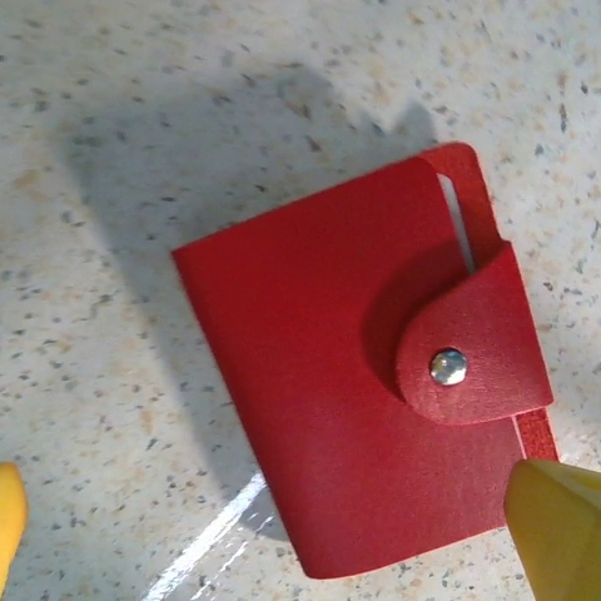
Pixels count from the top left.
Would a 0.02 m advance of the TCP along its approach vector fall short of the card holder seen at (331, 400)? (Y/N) Y
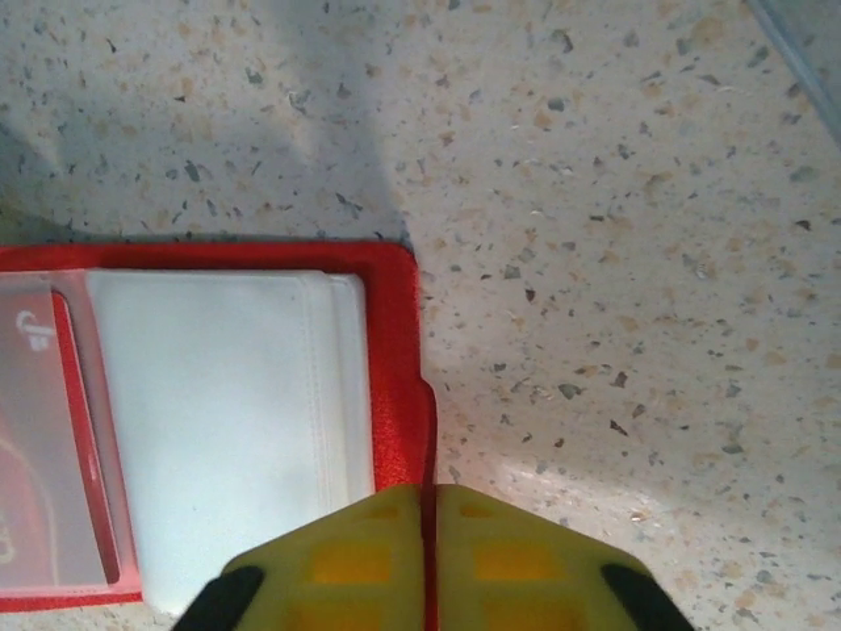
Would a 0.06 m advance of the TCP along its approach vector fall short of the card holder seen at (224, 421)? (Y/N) N
